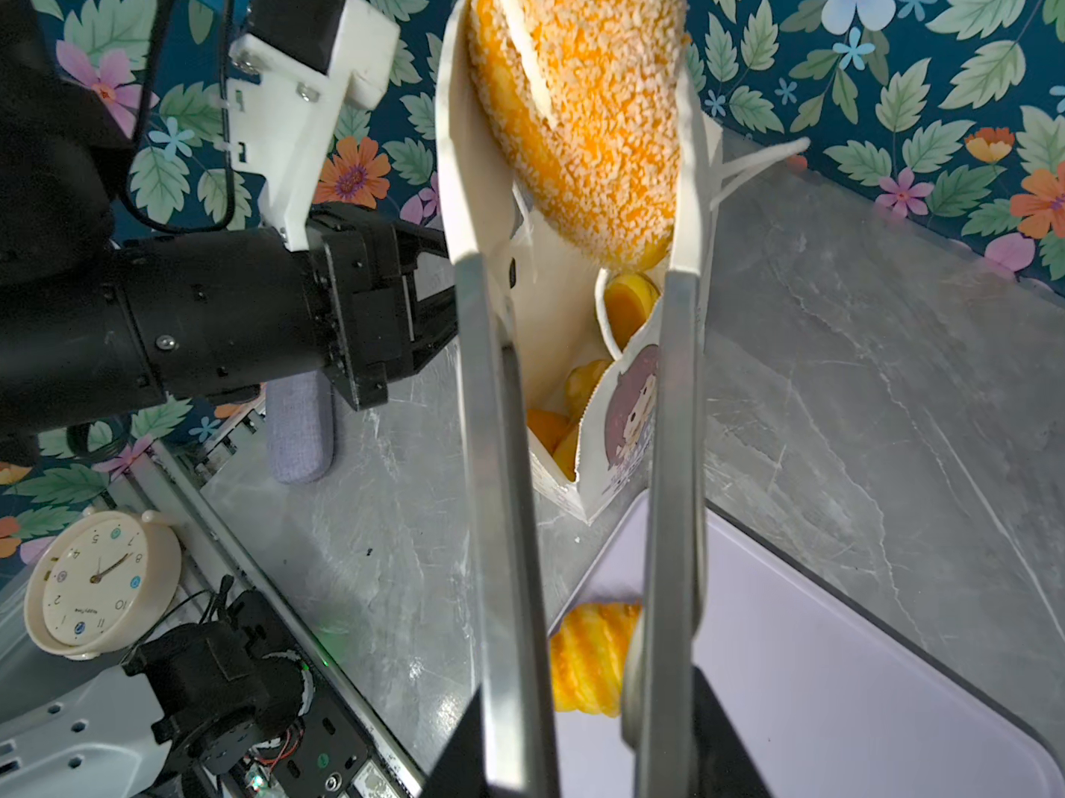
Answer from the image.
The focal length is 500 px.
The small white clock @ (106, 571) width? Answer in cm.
approximately 13.5 centimeters

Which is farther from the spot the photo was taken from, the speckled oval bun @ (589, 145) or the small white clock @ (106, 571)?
the small white clock

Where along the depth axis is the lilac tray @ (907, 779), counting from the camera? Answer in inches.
approximately 15.4 inches

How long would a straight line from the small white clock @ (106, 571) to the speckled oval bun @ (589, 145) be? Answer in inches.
approximately 25.0 inches

